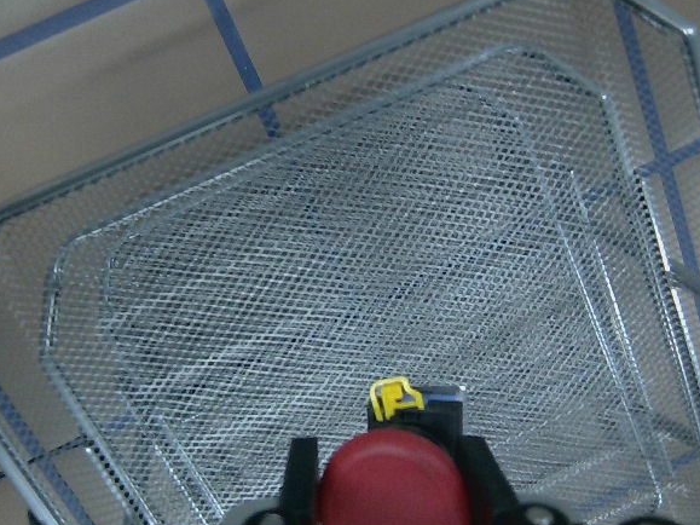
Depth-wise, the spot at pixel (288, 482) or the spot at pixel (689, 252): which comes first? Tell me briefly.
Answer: The nearer one is the spot at pixel (288, 482).
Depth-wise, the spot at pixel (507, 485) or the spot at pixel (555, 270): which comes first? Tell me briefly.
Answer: The nearer one is the spot at pixel (507, 485).
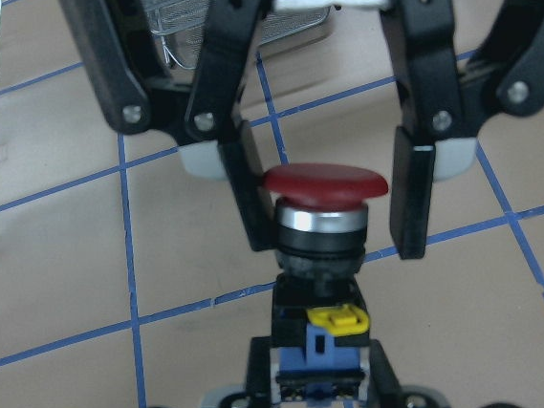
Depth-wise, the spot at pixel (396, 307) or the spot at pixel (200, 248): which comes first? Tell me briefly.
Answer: The nearer one is the spot at pixel (396, 307).
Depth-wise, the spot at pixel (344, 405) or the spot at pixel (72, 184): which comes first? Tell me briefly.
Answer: The nearer one is the spot at pixel (344, 405).
